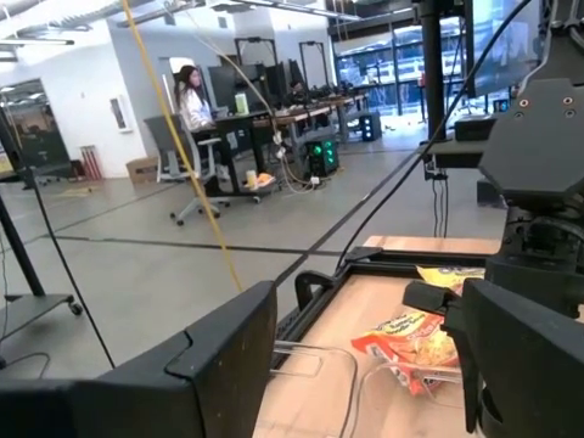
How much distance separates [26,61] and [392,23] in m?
5.382

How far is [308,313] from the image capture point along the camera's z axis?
0.623 meters

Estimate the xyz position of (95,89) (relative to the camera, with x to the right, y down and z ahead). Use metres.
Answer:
(-2.904, -1.928, 6.158)

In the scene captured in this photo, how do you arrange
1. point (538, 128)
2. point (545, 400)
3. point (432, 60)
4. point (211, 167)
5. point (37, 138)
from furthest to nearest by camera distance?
point (37, 138) → point (211, 167) → point (432, 60) → point (538, 128) → point (545, 400)

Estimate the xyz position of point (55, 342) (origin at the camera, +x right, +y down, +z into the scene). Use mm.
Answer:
(-1389, 731, 2448)

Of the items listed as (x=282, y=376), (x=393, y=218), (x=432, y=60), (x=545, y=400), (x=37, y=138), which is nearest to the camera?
(x=545, y=400)

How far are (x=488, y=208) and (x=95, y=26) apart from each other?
19.030ft

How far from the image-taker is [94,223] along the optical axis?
15.484ft

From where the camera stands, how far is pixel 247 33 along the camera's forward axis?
5.708 metres

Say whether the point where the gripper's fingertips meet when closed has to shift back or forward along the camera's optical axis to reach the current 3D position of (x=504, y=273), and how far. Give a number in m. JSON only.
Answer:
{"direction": "forward", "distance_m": 0.119}

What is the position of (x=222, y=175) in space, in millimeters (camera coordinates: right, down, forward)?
(-788, -494, 4632)

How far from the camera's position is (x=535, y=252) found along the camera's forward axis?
0.253 metres

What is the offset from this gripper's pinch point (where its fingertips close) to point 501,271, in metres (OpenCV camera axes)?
(0.107, 0.012, 0.120)

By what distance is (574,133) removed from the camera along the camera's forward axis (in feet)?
0.720

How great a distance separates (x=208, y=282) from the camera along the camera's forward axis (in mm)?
2801

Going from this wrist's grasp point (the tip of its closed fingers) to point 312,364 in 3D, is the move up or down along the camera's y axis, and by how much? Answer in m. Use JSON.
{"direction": "down", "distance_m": 0.174}

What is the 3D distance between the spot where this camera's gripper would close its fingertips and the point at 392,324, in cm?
41.8

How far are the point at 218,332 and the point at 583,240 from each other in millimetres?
262

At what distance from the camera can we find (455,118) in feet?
3.393

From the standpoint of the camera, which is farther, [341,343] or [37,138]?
[37,138]

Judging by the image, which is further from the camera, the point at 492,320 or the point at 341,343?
the point at 341,343

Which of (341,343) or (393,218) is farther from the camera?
(393,218)

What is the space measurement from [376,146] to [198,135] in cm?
262.4

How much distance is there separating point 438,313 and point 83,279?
11.366ft

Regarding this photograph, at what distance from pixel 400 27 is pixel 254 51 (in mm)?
2005

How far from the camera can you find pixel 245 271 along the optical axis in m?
2.876

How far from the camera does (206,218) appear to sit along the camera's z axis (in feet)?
13.723
